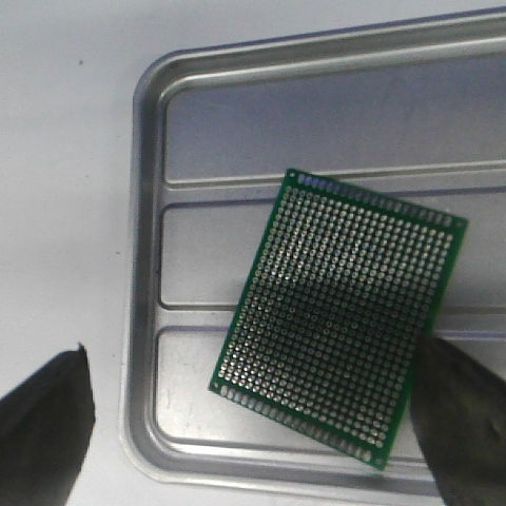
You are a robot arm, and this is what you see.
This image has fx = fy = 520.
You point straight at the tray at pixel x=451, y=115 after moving 6.5cm to the right and 4.9cm up.
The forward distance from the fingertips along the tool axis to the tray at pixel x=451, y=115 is 7.8cm.
